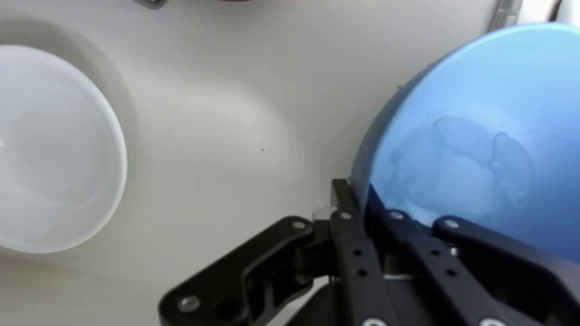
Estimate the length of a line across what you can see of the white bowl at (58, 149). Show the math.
True size ≈ 13.1 cm
Edges: (63, 59), (63, 250)
Size in the image = 250 - 59 = 191 px
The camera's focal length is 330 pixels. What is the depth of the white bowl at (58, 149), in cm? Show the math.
Depth = focal length · true size / size in the image = 330 · 13.1 / 191 = 22.6 cm
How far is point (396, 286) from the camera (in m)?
0.093
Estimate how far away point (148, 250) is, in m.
0.260
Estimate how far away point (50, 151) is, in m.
0.238
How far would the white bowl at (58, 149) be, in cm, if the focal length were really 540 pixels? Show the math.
Depth = focal length · true size / size in the image = 540 · 13.1 / 191 = 37.0 cm
